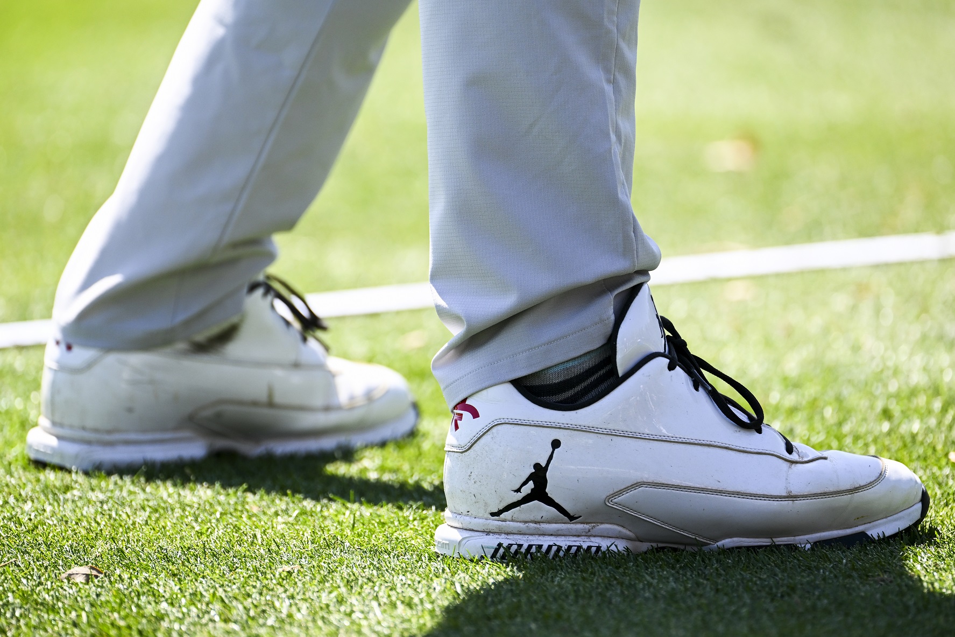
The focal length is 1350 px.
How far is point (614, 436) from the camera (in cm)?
79.6
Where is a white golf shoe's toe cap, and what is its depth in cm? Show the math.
Location: (370, 389)
Endpoints: (329, 368), (411, 407)
Apparent size = sqrt((411 - 329)**2 + (407 - 368)**2) = 91 px
Physical size ~ 7.5 cm
Depth = focal length * physical size / apparent size = 1350 * 7.5 / 91 = 111.3 cm
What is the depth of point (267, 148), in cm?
99.4
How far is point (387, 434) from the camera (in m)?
1.106
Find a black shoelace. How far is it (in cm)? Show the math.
Location: (717, 398)
Endpoints: (660, 322), (792, 453)
Apparent size = sqrt((792 - 660)**2 + (453 - 322)**2) = 186 px
Physical size ~ 11.3 cm
Depth = focal length * physical size / apparent size = 1350 * 11.3 / 186 = 82.0 cm
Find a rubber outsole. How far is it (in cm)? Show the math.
Location: (599, 546)
Endpoints: (434, 546), (927, 512)
Apparent size = sqrt((927 - 434)**2 + (546 - 512)**2) = 494 px
Physical size ~ 29.5 cm
Depth = focal length * physical size / apparent size = 1350 * 29.5 / 494 = 80.6 cm
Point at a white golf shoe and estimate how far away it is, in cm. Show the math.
Location: (652, 469)
Endpoints: (446, 457), (920, 484)
Apparent size = sqrt((920 - 446)**2 + (484 - 457)**2) = 475 px
Physical size ~ 28.2 cm
Depth = focal length * physical size / apparent size = 1350 * 28.2 / 475 = 80.1 cm
